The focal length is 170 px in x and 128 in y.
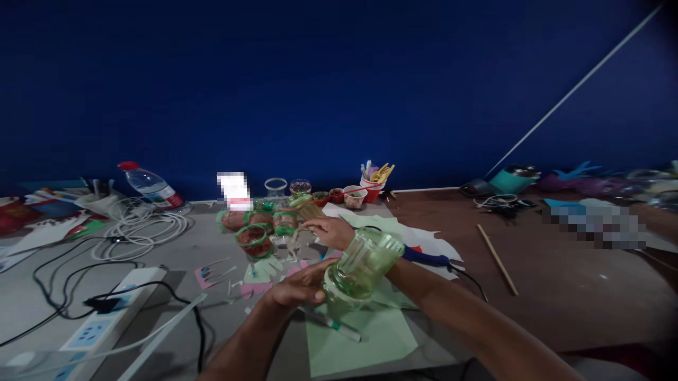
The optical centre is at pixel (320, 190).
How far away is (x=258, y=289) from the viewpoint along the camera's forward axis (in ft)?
1.105

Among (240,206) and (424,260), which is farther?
(240,206)

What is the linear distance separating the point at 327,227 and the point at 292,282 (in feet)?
0.405

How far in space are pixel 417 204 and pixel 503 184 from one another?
0.316 m

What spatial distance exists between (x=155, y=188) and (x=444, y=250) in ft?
2.523

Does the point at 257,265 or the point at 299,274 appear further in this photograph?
the point at 257,265

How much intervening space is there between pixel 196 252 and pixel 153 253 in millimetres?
103

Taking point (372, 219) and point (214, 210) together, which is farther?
point (214, 210)

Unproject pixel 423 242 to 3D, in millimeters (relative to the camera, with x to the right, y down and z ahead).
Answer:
(257, 171, 419)

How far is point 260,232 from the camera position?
1.351ft

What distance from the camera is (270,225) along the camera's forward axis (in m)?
0.447

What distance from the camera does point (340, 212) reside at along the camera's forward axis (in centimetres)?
51.3

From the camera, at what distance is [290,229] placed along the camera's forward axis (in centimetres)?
42.6

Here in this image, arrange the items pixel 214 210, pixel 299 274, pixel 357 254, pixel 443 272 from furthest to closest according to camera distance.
1. pixel 214 210
2. pixel 443 272
3. pixel 299 274
4. pixel 357 254

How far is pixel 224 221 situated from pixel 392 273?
407 millimetres

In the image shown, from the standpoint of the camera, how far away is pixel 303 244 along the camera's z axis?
1.401ft

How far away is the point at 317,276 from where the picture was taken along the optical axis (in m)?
0.259

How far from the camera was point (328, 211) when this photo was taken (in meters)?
0.514

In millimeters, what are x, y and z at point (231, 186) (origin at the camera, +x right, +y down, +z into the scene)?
(-262, -17, 497)

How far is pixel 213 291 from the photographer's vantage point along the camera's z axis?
33.3 cm

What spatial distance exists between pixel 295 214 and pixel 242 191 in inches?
7.44

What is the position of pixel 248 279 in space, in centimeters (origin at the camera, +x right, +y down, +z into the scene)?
(-15.0, 24.9, 35.5)

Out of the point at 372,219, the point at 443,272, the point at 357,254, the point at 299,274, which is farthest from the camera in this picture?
the point at 372,219
